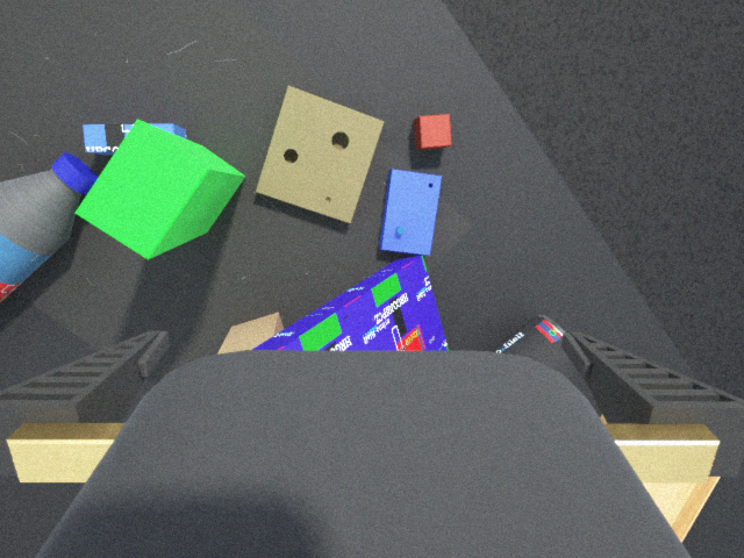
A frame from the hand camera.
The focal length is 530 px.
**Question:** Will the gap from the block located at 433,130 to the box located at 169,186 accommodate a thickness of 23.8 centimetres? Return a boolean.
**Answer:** false

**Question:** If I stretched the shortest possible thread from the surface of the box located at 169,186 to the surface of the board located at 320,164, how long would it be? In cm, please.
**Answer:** ~1.2 centimetres

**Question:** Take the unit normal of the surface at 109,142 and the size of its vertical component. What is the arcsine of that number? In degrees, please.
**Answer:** ~90 deg

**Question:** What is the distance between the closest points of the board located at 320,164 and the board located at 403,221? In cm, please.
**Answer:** ~1.8 centimetres

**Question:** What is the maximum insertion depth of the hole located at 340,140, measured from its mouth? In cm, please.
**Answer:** ~1.3 centimetres

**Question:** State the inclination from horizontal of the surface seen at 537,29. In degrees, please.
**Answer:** ~0 deg

